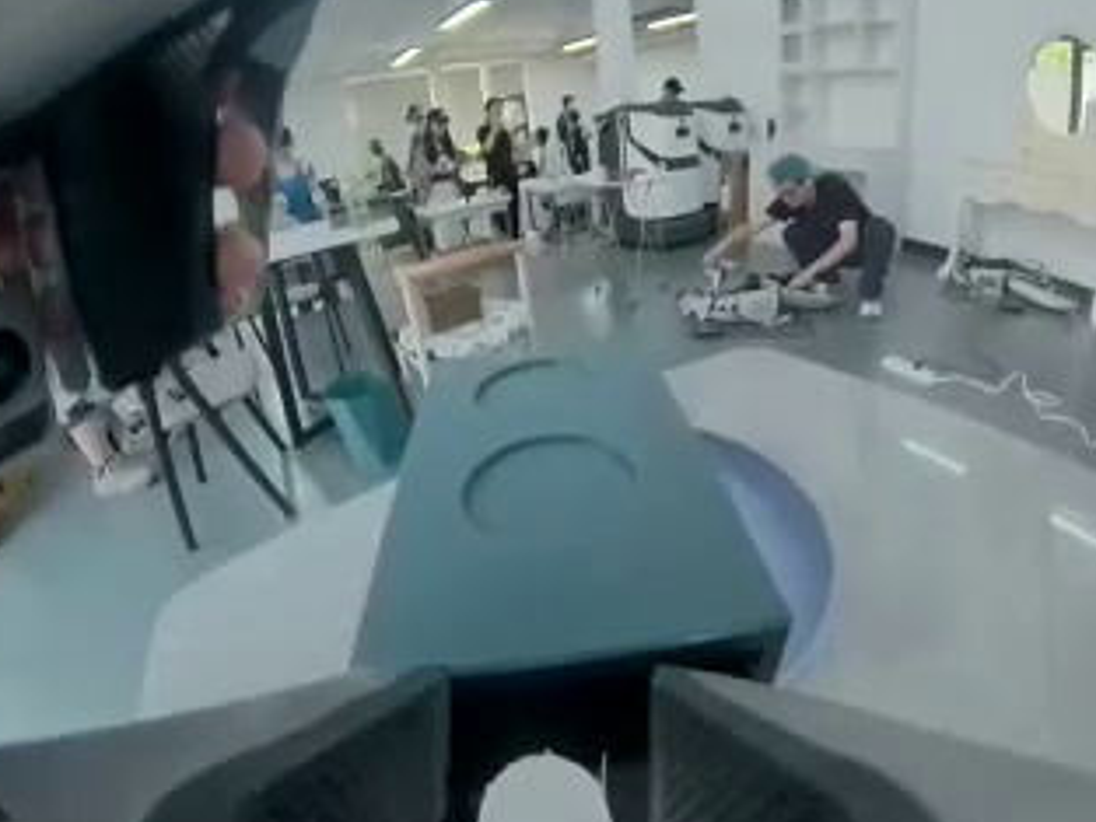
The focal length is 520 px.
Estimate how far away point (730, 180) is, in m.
4.138
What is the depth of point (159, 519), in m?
1.736
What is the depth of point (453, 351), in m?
1.564
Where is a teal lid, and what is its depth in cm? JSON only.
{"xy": [572, 515], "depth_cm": 21.8}
